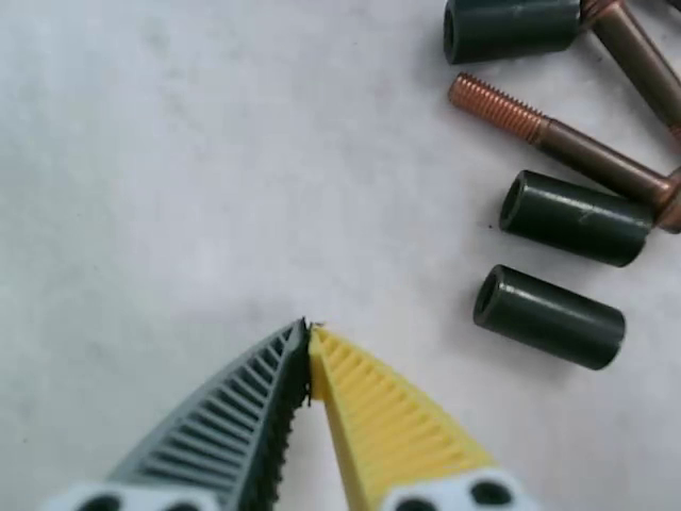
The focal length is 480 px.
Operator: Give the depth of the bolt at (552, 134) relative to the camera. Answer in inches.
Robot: 5.5 inches.
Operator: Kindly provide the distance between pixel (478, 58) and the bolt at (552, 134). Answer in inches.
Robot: 1.2 inches.
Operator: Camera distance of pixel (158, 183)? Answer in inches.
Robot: 5.9 inches.
